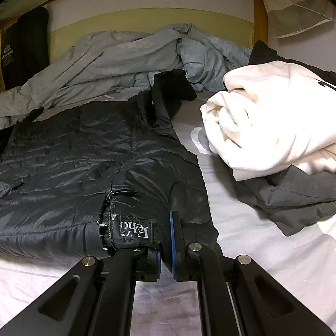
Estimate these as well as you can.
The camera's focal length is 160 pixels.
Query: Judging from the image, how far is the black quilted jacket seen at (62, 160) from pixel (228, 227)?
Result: 10.6 inches.
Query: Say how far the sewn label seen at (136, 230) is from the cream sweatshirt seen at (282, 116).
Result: 7.0 inches.
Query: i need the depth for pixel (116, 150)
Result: 9.8 inches.
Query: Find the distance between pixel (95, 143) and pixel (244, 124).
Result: 9.7 inches.
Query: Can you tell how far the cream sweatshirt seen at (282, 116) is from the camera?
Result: 5.3 inches.
